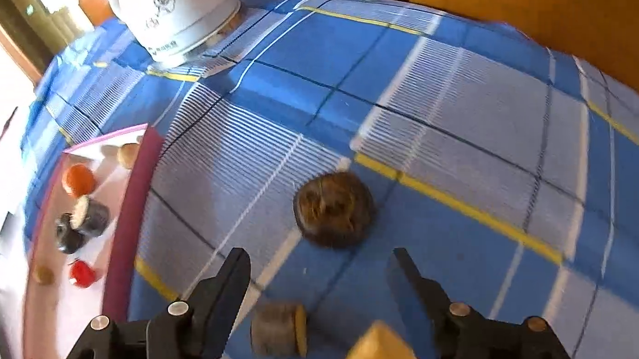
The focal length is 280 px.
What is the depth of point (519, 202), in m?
0.153
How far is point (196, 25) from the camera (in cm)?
28.4
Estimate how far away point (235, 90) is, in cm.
25.2
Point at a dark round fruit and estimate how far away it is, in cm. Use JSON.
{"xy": [333, 207], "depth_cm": 15.6}
